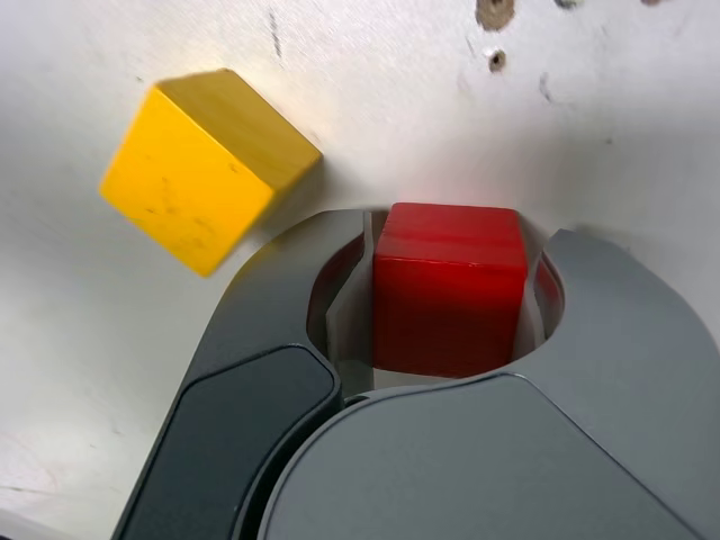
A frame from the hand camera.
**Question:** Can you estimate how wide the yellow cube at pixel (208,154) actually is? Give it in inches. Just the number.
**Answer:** 2.1

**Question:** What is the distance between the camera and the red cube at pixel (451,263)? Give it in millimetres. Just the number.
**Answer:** 106

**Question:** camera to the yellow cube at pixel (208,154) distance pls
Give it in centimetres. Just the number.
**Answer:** 10.7

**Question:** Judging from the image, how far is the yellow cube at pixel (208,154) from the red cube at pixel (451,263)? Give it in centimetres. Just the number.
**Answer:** 6.5

